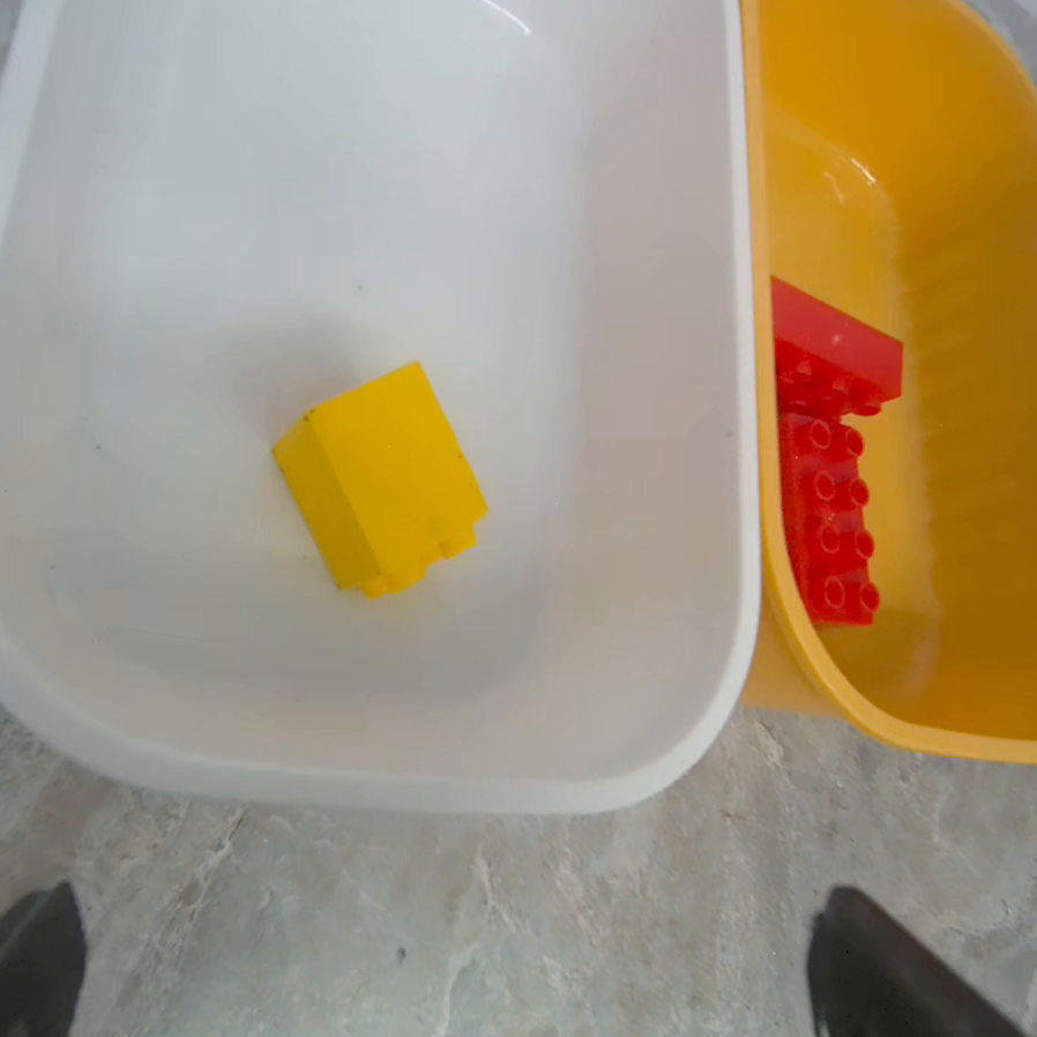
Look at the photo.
Input: In this wrist-camera shot, is the yellow-orange tub at (1011, 280) to the right or the left of the white tub at (373, 17)?
Output: Right
Input: Taking the yellow-orange tub at (1011, 280) as reference, does the yellow brick at (386, 477) lie to the right or left of it in the picture?
Output: Left
Input: To reach the white tub at (373, 17) in this image, which way should the yellow brick at (386, 477) go vertically?
Output: Up
Input: Look at the yellow-orange tub at (1011, 280). Is the yellow brick at (386, 477) closer to the camera than that, or farther?
Output: Closer
Input: Would you say the yellow brick at (386, 477) is narrower than 0.06 m? Yes or no?
Output: Yes
Input: To reach the yellow-orange tub at (1011, 280), which vertical direction in the picture must the white tub at (373, 17) travel?
Output: Down
